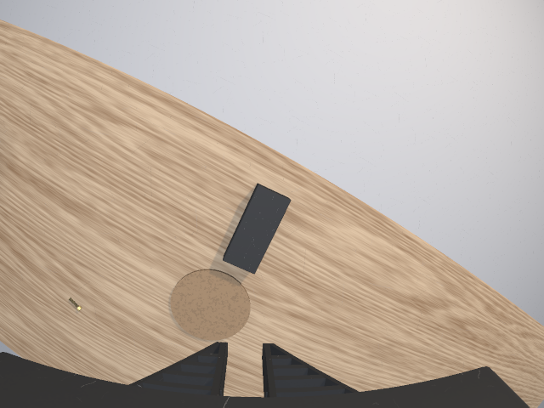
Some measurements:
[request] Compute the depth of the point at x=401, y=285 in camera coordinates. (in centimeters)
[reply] Maybe 38.3 cm.
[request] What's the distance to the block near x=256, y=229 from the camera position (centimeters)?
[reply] The block near x=256, y=229 sits about 33.1 cm away.
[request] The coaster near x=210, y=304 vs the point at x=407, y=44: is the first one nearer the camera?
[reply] Yes.
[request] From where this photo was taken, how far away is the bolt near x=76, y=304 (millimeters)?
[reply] The camera is 347 mm from the bolt near x=76, y=304.
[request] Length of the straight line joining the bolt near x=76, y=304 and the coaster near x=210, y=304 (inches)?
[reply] I get 7.6 in.
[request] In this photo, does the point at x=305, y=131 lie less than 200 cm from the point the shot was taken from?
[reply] Yes.
